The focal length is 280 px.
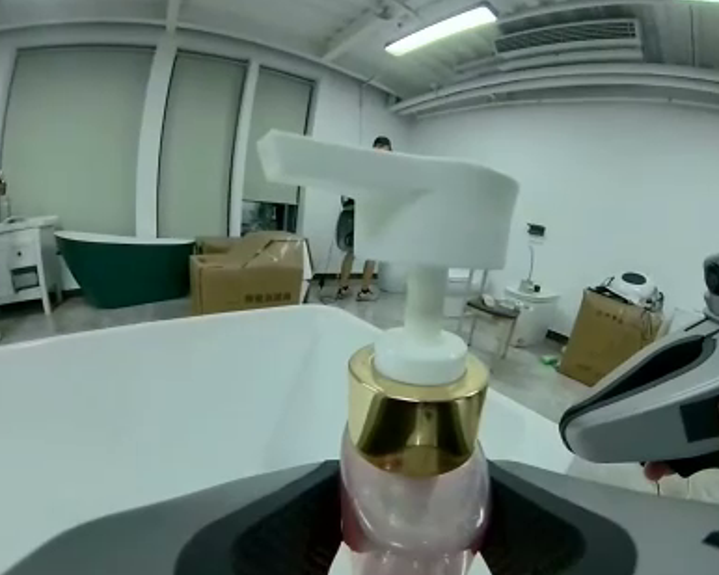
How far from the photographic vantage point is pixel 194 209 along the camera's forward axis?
9.997 feet

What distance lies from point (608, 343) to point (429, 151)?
10.940ft

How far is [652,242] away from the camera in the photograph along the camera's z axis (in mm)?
1712

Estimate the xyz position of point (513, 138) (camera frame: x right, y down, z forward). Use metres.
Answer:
(1.669, -1.748, 2.748)

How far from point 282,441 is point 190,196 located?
10.366 feet

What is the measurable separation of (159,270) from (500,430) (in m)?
2.892

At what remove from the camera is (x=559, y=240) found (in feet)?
8.043

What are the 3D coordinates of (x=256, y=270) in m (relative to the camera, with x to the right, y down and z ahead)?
(-0.731, -0.125, 1.989)

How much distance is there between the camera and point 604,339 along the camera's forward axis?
1492 millimetres

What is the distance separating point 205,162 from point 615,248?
431.6 centimetres

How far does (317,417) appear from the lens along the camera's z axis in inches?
29.02

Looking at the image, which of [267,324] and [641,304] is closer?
[267,324]

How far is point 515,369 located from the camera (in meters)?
1.903

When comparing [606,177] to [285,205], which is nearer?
[606,177]

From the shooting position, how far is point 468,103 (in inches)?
121.60

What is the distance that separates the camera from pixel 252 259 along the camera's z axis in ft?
6.512

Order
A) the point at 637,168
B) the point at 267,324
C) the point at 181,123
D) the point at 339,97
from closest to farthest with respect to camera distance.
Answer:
the point at 267,324
the point at 637,168
the point at 181,123
the point at 339,97
